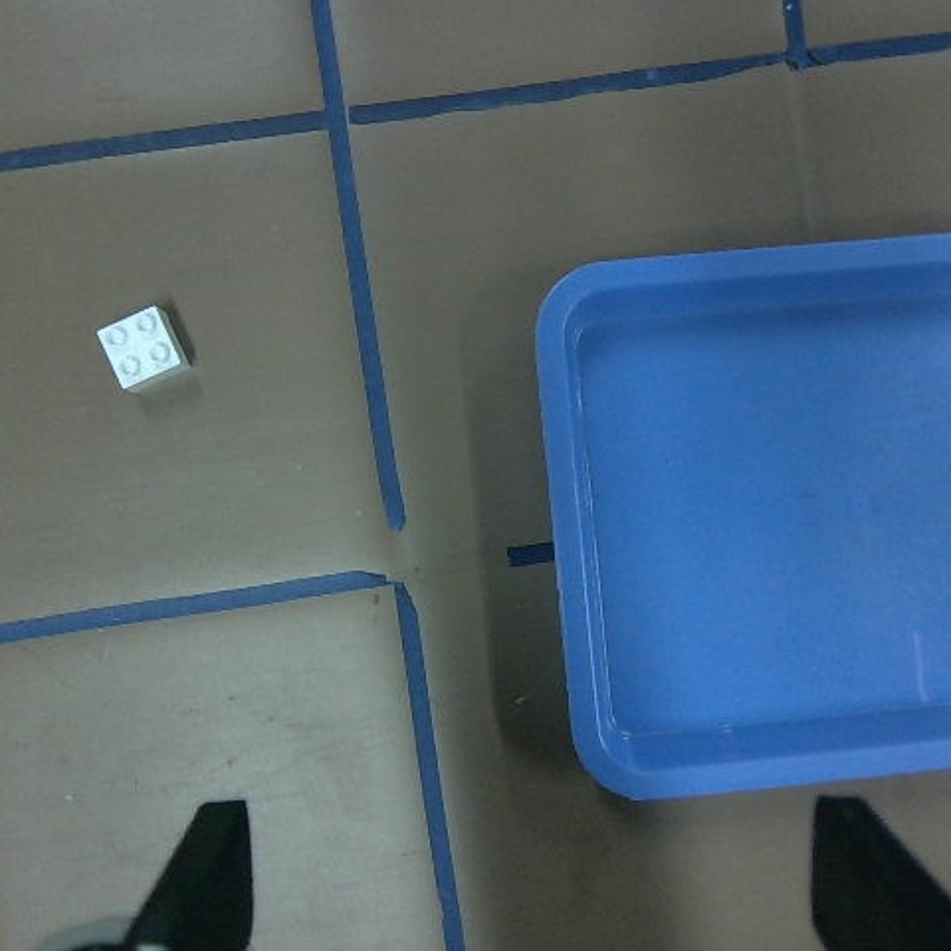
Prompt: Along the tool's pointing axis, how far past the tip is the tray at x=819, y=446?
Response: About 33 cm

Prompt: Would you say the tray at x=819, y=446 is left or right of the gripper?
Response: Right

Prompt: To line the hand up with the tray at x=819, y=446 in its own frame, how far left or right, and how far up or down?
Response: Right: 17 cm, up: 4 cm

